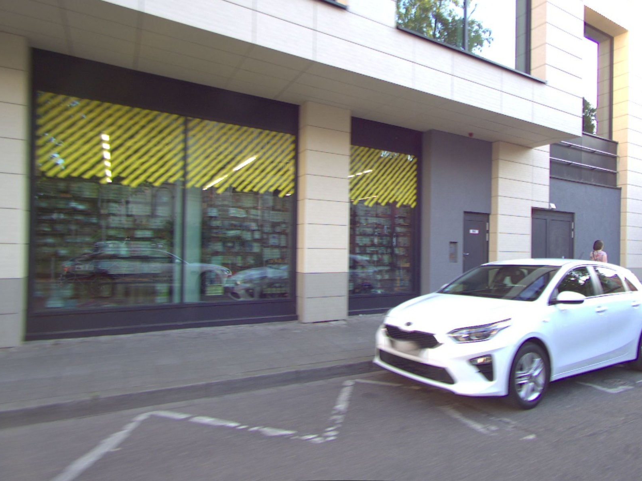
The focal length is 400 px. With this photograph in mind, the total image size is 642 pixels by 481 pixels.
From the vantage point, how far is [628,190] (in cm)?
1208

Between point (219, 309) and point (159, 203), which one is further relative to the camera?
point (159, 203)

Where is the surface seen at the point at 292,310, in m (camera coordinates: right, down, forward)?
(-0.51, 1.21, 7.23)

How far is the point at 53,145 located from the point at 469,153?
795 centimetres

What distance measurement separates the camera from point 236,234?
30.3 meters

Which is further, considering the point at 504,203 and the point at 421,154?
the point at 504,203

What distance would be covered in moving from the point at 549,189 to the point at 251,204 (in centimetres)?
3164

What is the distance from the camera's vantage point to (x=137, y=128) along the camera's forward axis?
6235 mm

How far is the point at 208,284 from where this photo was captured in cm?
1326

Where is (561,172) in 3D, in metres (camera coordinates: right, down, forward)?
(6.83, -1.86, 10.76)

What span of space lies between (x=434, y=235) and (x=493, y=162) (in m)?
2.45

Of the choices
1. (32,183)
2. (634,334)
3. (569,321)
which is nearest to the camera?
(569,321)

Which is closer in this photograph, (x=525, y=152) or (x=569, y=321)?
(x=569, y=321)

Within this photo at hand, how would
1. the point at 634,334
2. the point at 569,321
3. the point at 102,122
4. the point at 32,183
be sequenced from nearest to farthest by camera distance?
the point at 569,321 < the point at 634,334 < the point at 32,183 < the point at 102,122

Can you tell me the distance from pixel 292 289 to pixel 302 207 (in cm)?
147

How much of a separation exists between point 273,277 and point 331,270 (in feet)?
9.96

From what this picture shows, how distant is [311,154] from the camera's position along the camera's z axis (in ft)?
23.3

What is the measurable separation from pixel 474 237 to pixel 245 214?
106ft

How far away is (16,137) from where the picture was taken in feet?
17.3

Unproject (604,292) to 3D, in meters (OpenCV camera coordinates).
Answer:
(3.45, 0.60, 4.59)

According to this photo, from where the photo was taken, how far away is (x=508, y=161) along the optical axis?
941cm

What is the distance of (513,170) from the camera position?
9464 millimetres

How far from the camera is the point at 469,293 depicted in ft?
15.0
